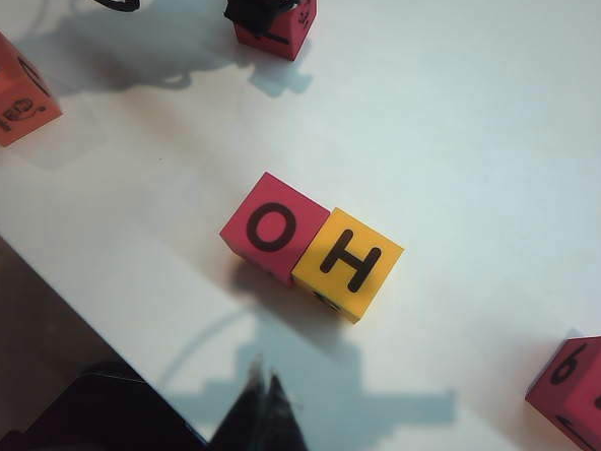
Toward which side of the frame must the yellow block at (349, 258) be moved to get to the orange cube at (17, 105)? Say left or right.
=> left
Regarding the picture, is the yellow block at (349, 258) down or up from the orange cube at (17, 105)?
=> down
